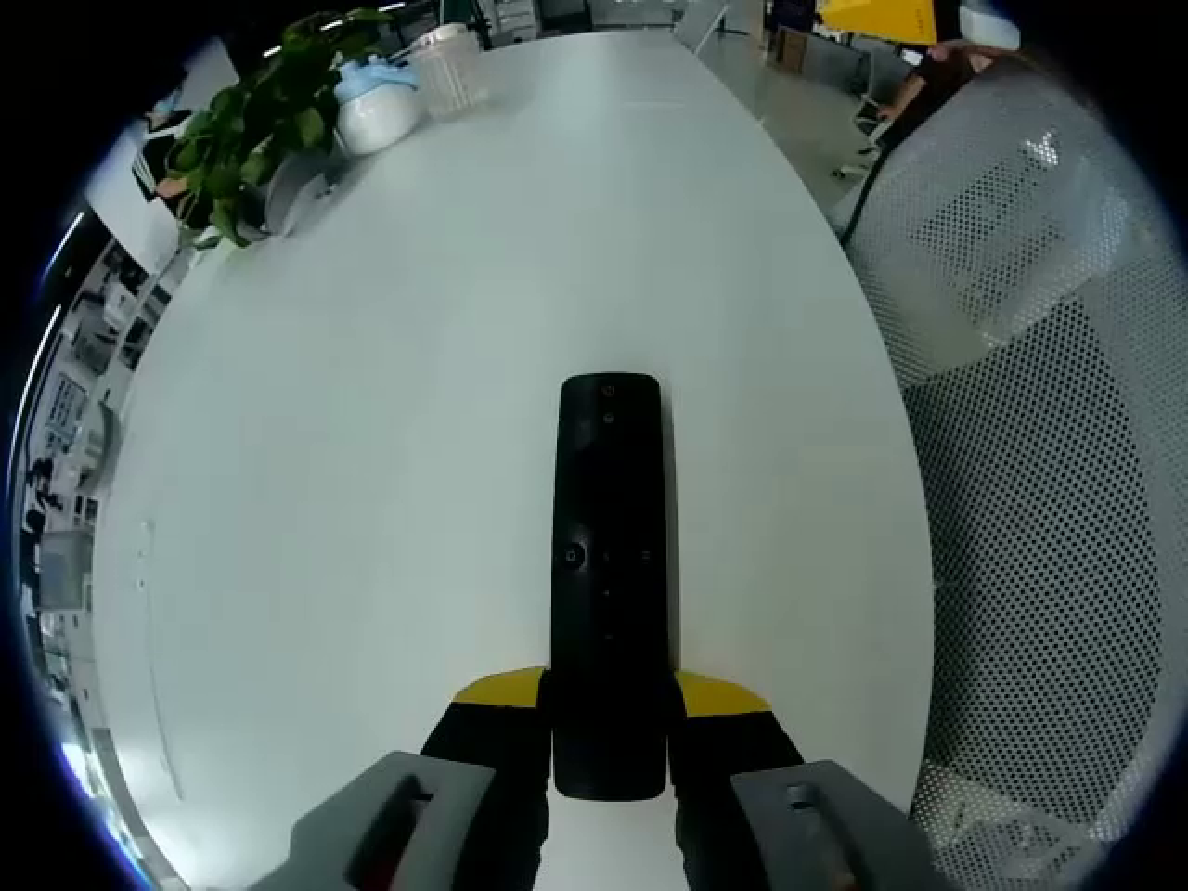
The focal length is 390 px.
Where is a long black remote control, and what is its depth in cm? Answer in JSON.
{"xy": [607, 672], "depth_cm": 10.7}
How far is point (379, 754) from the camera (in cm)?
11.7
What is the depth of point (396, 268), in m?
0.201
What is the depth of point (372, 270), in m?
0.205
